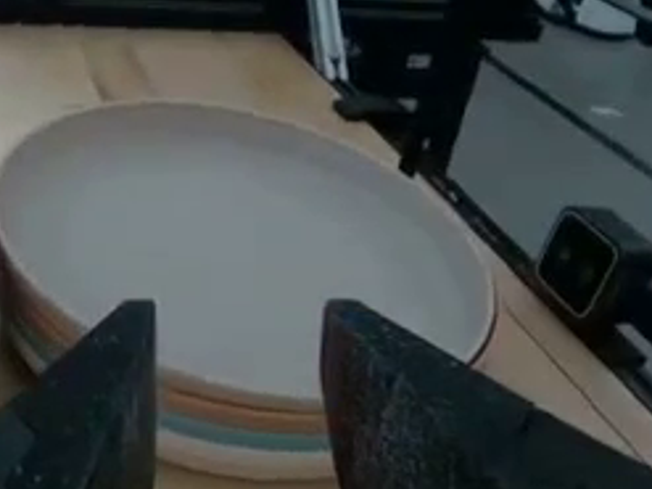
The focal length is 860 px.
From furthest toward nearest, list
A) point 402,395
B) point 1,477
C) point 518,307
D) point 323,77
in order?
point 323,77 > point 518,307 > point 402,395 > point 1,477

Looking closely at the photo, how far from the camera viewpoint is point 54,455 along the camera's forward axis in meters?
0.065

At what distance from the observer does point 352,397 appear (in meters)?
0.095

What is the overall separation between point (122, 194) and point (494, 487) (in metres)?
0.316

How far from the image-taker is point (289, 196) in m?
0.396

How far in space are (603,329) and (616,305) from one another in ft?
0.050

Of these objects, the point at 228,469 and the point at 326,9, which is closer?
the point at 228,469

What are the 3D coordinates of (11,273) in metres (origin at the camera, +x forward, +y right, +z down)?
(0.271, -0.104, 0.010)

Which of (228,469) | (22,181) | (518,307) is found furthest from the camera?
(518,307)

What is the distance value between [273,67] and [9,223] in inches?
18.55

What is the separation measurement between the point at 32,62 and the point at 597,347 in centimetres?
45.7

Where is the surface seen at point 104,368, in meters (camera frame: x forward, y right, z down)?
(0.082, -0.022, 0.012)

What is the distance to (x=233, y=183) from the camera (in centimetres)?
39.2

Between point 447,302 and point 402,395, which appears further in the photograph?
point 447,302

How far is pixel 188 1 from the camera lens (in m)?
0.791

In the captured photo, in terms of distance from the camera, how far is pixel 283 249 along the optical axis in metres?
0.379

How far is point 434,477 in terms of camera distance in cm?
7.6

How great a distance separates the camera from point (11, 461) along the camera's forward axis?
6.3 cm

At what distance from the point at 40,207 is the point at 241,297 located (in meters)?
0.090

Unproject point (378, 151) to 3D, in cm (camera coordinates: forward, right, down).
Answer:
(63.1, 3.5, -6.7)

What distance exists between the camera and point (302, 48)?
79.4cm

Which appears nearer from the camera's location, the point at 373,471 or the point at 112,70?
the point at 373,471

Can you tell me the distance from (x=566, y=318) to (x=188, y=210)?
220mm
